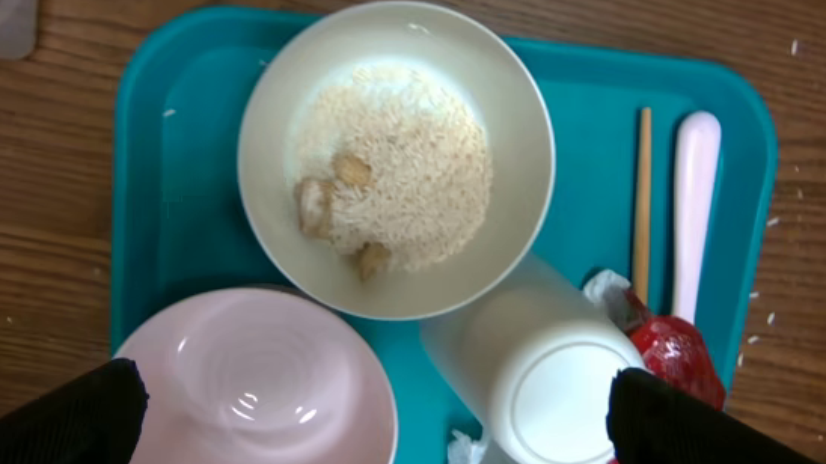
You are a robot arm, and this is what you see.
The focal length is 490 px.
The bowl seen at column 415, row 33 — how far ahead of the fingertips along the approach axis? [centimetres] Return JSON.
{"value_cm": 13}
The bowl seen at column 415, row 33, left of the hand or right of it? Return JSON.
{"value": "right"}
